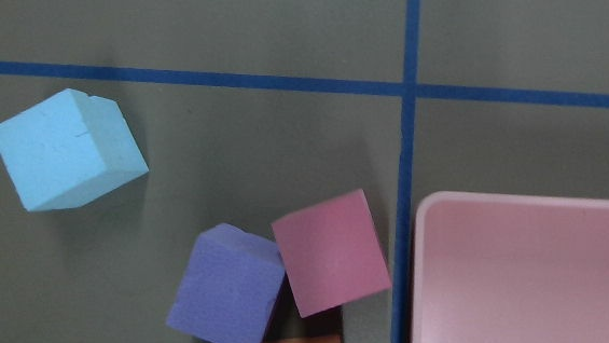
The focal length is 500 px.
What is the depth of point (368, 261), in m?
0.302
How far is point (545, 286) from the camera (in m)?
0.354
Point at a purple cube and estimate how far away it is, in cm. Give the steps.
Location: (233, 277)
Edges: (209, 341), (250, 234)
Size in pixels = √((250 - 209)² + (341 - 234)²) = 115 px
True size ≈ 7.2 cm
Depth = focal length · true size / size in pixels = 500 · 7.2 / 115 = 31.3 cm
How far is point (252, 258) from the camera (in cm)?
30.9
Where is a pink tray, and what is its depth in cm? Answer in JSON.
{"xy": [542, 291], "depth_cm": 35.4}
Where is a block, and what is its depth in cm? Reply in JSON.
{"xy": [68, 150], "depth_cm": 31.7}
